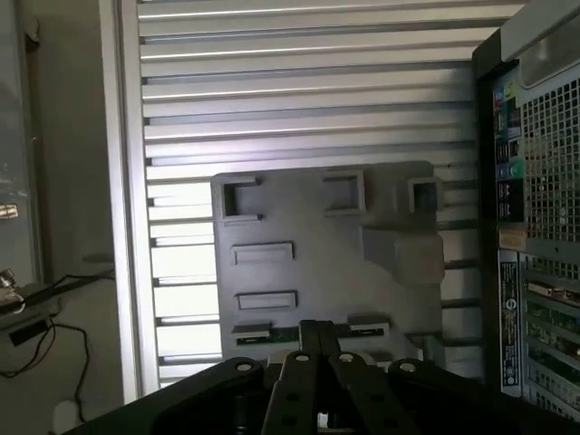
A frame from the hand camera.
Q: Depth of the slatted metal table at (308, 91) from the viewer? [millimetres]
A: Close to 351 mm.
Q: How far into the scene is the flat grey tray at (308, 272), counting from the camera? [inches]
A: Depth: 13.6 in.
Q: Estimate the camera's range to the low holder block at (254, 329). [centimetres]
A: The camera is 33.3 cm from the low holder block at (254, 329).
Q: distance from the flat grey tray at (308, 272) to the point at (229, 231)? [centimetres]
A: Just about 8.6 cm.
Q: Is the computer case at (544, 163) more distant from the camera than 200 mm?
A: yes
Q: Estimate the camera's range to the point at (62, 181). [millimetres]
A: 1158 mm or so.
